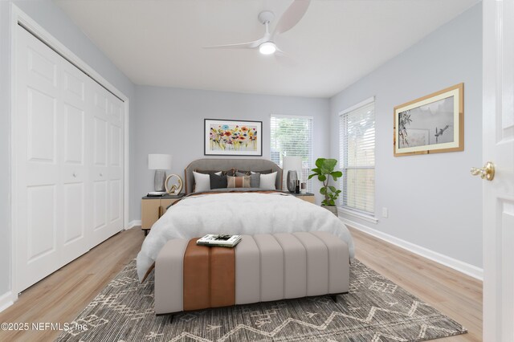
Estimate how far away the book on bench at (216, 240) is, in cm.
168.3
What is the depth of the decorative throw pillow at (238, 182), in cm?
386.7
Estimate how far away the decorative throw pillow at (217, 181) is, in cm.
392.3
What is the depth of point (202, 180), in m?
3.96
